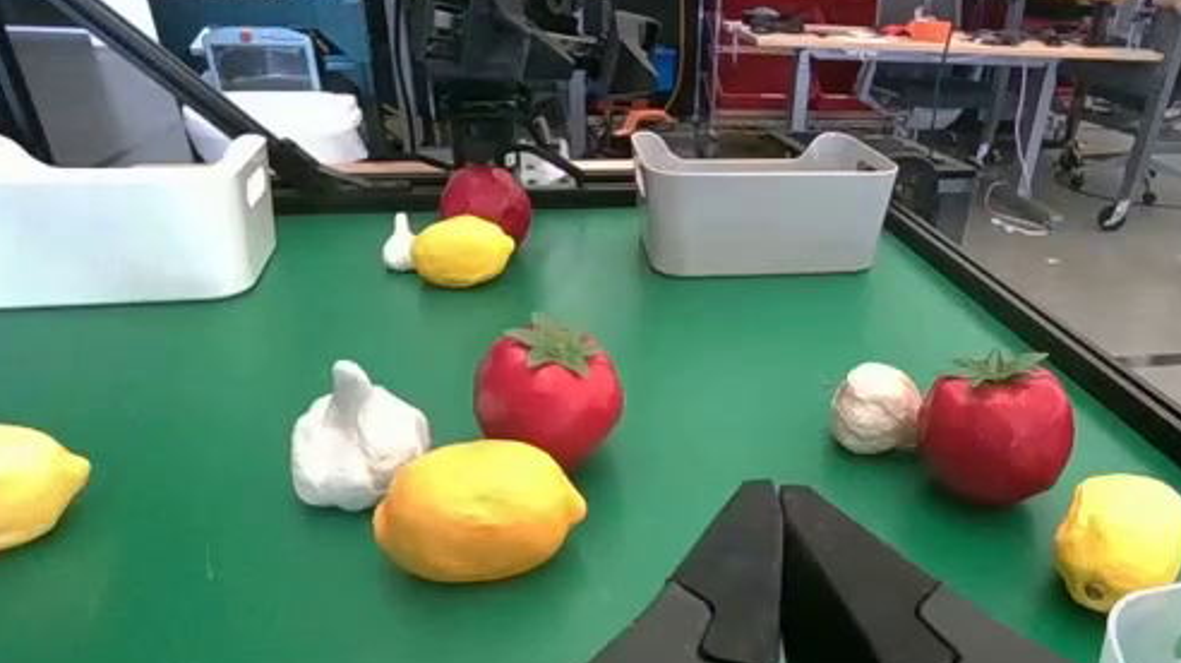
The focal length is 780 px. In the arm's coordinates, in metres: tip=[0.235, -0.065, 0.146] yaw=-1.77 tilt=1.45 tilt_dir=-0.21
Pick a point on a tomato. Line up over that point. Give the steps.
Tomato: at (546, 378)
Where the gripper would land: below the picture
Gap right in the picture ≈ -0.075 m
Gap up in the picture ≈ 0.216 m
Picture right, in the arm's axes = (cos(yaw), sin(yaw)) = (cos(-1.77), sin(-1.77)) = (-0.198, -0.980)
Picture up, in the arm's axes = (-sin(yaw), cos(yaw)) = (0.980, -0.198)
Move = gap right · picture right + gap up · picture up = -0.075 · (-0.198, -0.980) + 0.216 · (0.980, -0.198) = (0.227, 0.031) m
New position = tip + move = (0.235, -0.065) + (0.227, 0.031) = (0.462, -0.034) m
Length of the move = √(0.227² + 0.031²) = 0.229 m
Already lined up (within 0.02 m)? 0.229 ≥ 0.02, so no
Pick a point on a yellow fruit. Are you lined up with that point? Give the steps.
Yellow fruit: at (481, 510)
Where the gripper would land: below the picture
Gap right in the picture ≈ -0.089 m
Gap up in the picture ≈ 0.145 m
Picture right, in the arm's axes = (cos(yaw), sin(yaw)) = (cos(-1.77), sin(-1.77)) = (-0.198, -0.980)
Picture up, in the arm's axes = (-sin(yaw), cos(yaw)) = (0.980, -0.198)
Move = gap right · picture right + gap up · picture up = -0.089 · (-0.198, -0.980) + 0.145 · (0.980, -0.198) = (0.160, 0.059) m
New position = tip + move = (0.235, -0.065) + (0.160, 0.059) = (0.395, -0.006) m
Length of the move = √(0.160² + 0.059²) = 0.171 m
Lined up (within 0.02 m)? 0.171 ≥ 0.02, so no
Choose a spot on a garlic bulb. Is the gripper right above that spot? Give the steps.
Garlic bulb: at (877, 402)
Where the gripper would land: below the picture
Gap right in the picture ≈ 0.078 m
Gap up in the picture ≈ 0.243 m
Picture right, in the arm's axes = (cos(yaw), sin(yaw)) = (cos(-1.77), sin(-1.77)) = (-0.198, -0.980)
Picture up, in the arm's axes = (-sin(yaw), cos(yaw)) = (0.980, -0.198)
Move = gap right · picture right + gap up · picture up = 0.078 · (-0.198, -0.980) + 0.243 · (0.980, -0.198) = (0.223, -0.125) m
New position = tip + move = (0.235, -0.065) + (0.223, -0.125) = (0.458, -0.190) m
Length of the move = √(0.223² + (-0.125)²) = 0.256 m
Lined up (within 0.02 m)? 0.256 ≥ 0.02, so no
